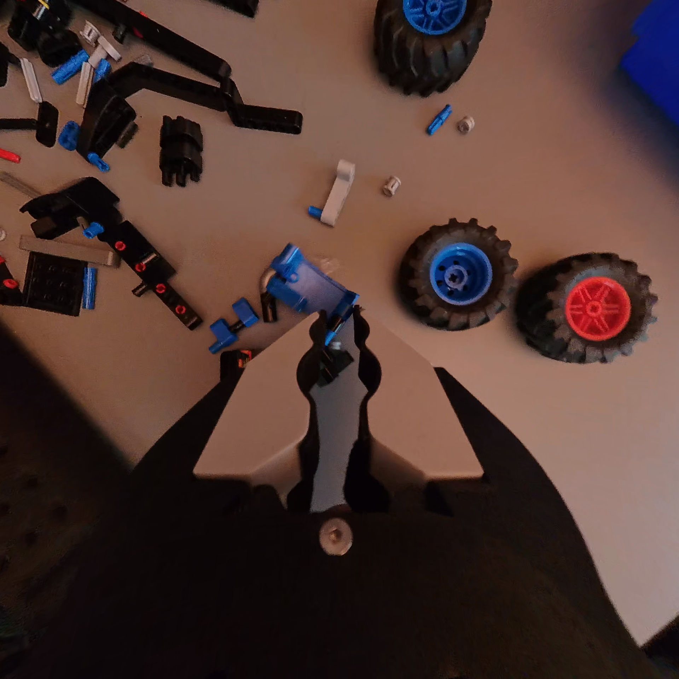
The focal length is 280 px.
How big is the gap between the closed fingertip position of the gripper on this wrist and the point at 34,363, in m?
0.183

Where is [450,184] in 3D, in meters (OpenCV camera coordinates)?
(0.063, -0.088, 0.162)

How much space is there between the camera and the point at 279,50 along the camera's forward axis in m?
0.162

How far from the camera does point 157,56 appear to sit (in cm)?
16.4

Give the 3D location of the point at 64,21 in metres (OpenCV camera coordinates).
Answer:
(-0.157, -0.181, 0.162)

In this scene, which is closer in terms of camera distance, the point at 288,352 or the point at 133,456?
the point at 288,352

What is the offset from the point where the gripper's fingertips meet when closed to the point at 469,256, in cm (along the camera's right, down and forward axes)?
(6.5, -2.7, -0.9)

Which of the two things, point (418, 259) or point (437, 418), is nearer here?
point (437, 418)

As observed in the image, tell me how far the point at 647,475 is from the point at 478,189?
7.39 inches

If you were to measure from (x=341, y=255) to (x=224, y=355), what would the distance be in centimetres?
8.7

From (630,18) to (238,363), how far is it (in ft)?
0.938

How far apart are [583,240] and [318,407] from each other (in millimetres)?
177

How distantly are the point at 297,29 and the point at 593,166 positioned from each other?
0.184 metres

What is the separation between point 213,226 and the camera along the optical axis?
0.543 ft

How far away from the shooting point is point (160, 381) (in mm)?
167

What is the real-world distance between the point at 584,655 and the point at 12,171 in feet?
0.964

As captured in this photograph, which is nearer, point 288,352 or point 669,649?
point 288,352

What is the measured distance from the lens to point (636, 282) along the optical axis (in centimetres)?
13.5

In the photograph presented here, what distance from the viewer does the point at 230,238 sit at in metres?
0.166

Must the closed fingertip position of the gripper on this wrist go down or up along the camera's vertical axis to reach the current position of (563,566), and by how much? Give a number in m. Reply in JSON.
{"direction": "down", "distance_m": 0.054}

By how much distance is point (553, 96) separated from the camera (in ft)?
0.521

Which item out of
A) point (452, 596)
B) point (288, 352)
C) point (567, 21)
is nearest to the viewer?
point (452, 596)

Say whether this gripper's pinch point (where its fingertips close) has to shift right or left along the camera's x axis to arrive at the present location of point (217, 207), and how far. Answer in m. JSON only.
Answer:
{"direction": "left", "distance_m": 0.071}

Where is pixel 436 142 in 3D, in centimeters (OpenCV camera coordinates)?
(5.5, -11.1, 16.1)

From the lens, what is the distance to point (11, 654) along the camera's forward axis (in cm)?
15.0

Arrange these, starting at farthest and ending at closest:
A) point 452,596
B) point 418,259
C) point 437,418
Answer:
point 418,259
point 437,418
point 452,596

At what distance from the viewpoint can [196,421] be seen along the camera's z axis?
0.075 m
